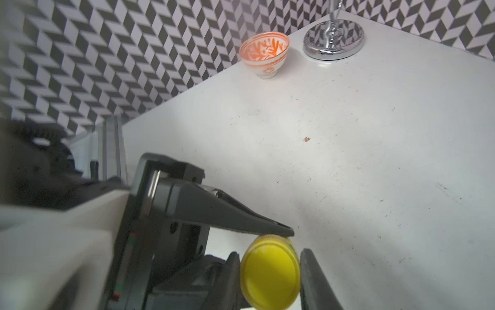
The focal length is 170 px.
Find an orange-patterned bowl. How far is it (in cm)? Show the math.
Position in the image: (263, 53)
Edge pixels: (250, 68), (283, 33)
Size in pixels = √((283 - 250)² + (68 - 33)²) = 48 px
Real size ≈ 11.6 cm
Distance from the camera = focal length · real size / size in pixels = 170 · 11.6 / 48 = 41.1 cm
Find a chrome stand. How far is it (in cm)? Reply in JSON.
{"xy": [333, 44], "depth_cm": 42.4}
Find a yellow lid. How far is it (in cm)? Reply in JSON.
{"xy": [268, 285], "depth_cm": 9.0}
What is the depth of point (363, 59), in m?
0.412
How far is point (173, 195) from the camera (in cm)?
9.7
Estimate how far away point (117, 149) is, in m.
0.382
